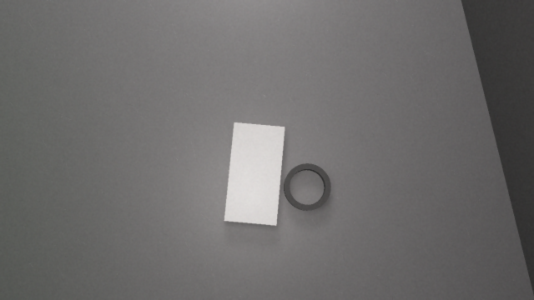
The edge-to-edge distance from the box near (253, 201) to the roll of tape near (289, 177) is 9 millimetres.
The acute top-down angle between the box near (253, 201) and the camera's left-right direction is 85°.
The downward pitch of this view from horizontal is 82°.
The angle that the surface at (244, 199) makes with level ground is 0°.
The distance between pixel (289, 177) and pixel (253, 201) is 91 millimetres.
